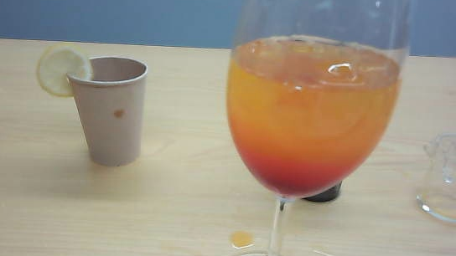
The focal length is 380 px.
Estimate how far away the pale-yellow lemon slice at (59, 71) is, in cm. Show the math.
Actual size ≈ 4.5 cm
Opposite edges: (43, 89), (78, 52)
Size in pixels = sqrt((78 - 43)^2 + (89 - 52)^2) = 51 px
Distance = focal length * actual size / size in pixels = 380 * 4.5 / 51 = 33.5 cm
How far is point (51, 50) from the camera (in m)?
0.327
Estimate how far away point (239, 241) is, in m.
0.305
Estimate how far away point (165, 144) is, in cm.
42.9
